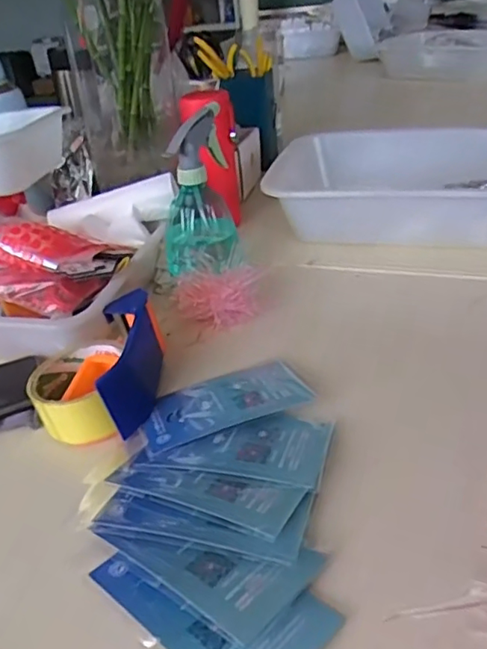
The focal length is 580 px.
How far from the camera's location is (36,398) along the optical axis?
45.6 centimetres

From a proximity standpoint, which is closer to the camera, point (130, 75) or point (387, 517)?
point (387, 517)

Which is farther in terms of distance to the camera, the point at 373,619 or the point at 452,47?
the point at 452,47

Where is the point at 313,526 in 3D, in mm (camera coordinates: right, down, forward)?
(46, 132, 376)

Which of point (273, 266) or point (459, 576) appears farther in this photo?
point (273, 266)

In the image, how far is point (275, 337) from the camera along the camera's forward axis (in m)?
0.585

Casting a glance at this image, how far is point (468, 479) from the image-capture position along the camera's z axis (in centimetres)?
42.3

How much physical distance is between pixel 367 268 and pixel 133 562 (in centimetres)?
42.6

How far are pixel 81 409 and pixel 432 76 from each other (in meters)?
1.383

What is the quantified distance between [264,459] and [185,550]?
90 millimetres

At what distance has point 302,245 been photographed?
2.376 ft

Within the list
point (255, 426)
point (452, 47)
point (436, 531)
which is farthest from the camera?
point (452, 47)

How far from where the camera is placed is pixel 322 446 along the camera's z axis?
16.68 inches

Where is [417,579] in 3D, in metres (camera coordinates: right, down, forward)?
(0.104, 0.152, 0.343)

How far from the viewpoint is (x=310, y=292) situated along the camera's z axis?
636 millimetres

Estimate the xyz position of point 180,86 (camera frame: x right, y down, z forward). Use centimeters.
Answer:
(-10.3, -38.8, 94.8)

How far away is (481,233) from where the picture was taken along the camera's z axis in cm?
66.4

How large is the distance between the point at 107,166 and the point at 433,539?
0.583 metres

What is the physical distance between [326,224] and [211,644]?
0.507 metres

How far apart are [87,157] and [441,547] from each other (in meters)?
0.639

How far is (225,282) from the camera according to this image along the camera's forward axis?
23.03 inches

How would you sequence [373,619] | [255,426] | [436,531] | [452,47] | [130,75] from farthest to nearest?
[452,47], [130,75], [255,426], [436,531], [373,619]

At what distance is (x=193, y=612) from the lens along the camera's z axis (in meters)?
0.319
